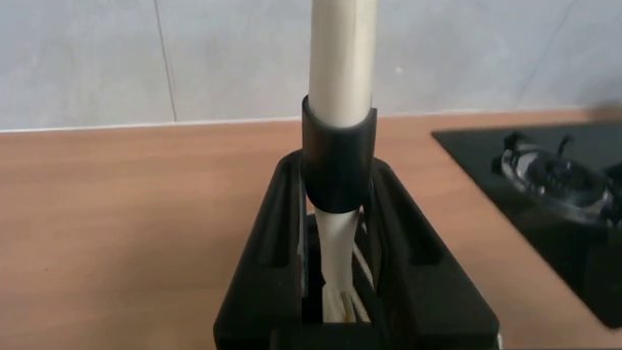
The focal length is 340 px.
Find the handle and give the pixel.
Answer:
[343,54]

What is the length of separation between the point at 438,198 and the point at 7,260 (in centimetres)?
60.4

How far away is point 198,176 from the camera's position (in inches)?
20.83

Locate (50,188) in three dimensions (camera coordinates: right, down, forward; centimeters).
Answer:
(-36.4, 1.9, 46.3)

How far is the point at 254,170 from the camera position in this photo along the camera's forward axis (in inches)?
22.08

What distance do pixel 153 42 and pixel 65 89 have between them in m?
0.178

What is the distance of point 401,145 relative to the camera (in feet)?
2.282

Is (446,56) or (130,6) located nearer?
(130,6)

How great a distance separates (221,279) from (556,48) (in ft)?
2.571

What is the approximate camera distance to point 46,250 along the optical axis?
0.390 meters

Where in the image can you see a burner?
[552,177]

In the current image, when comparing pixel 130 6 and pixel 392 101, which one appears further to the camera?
pixel 392 101

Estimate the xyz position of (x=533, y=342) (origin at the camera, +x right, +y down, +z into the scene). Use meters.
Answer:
(0.259, 0.194, 0.383)

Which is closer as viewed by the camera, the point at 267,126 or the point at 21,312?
the point at 21,312

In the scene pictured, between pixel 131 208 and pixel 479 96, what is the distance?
771 millimetres

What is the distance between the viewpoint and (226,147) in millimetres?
597

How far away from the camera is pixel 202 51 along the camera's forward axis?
1.961ft

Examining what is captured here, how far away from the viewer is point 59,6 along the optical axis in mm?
497

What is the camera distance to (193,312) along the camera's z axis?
1.184ft
